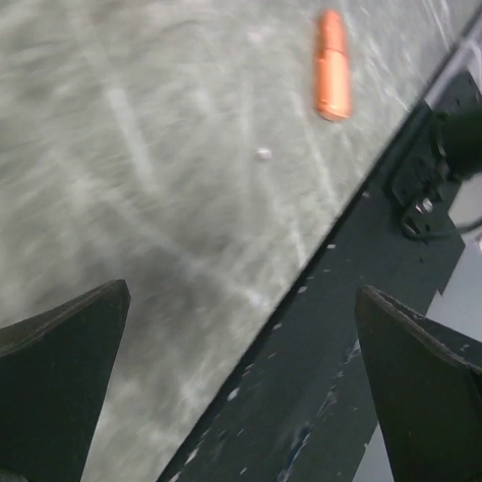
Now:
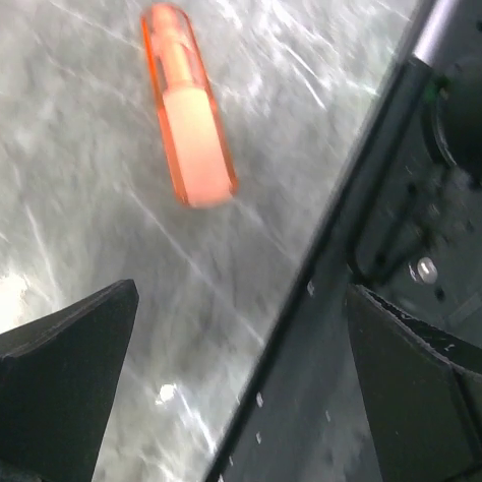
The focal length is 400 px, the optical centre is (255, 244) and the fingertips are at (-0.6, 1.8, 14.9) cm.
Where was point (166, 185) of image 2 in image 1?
[310, 99]
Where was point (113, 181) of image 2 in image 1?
[286, 82]
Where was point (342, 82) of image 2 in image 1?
[393, 95]
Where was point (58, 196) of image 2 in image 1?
[260, 75]
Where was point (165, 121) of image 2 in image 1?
[322, 64]
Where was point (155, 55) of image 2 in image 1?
[325, 31]
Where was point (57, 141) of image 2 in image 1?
[267, 47]
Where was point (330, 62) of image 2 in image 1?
[390, 83]
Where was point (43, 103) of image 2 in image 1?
[265, 25]
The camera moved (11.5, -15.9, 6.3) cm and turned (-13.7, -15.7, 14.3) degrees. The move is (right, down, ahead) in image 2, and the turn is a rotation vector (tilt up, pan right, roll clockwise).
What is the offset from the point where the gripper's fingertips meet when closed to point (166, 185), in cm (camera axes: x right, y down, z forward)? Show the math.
Same point in image 1: (310, 99)
Lens distortion: small
Corrected for the turn = (310, 99) rotated by (13.7, 15.7, -14.3) degrees = (384, -65)
Disparity in y = -65 − 185 = -250 px
Pixels from centre = -65 − 244 = -309 px
Depth = (focal length × move down − pixels from centre × move ahead) / disparity = (400 × (-15.9) − (-309) × 6.3) / (-250) = (-6360 − (-1946.7)) / (-250) = -4413.3 / (-250) = 17.7 cm
Right of the camera = (x − centre x) × depth / focal length = (166 − 255) × 17.7 / 400 = -3.9 cm
Down from the camera = (y − centre y) × depth / focal length = (185 − 244) × 17.7 / 400 = -2.6 cm
From the fingertips = (right, down, depth) − fingertips = (-3.9, -2.6, 17.7) − (-0.6, 1.8, 14.9) = (-3.3, -4.4, 2.8) cm
Would the fingertips close on that exact spot? no
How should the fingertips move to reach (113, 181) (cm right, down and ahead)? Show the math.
Same point in image 1: (286, 82)
Lens distortion: small
Corrected for the turn = (286, 82) rotated by (13.7, 15.7, -14.3) degrees = (350, -75)
Disparity in y = -75 − 181 = -256 px
Pixels from centre = -75 − 244 = -319 px
Depth = (focal length × move down − pixels from centre × move ahead) / disparity = (400 × (-15.9) − (-319) × 6.3) / (-256) = (-6360 − (-2009.7)) / (-256) = -4350.3 / (-256) = 17.0 cm
Right of the camera = (x − centre x) × depth / focal length = (113 − 255) × 17.0 / 400 = -6.0 cm
Down from the camera = (y − centre y) × depth / focal length = (181 − 244) × 17.0 / 400 = -2.7 cm
From the fingertips = (right, down, depth) − fingertips = (-6.0, -2.7, 17.0) − (-0.6, 1.8, 14.9) = (-5.4, -4.5, 2.1) cm
Would the fingertips close on that exact spot? no
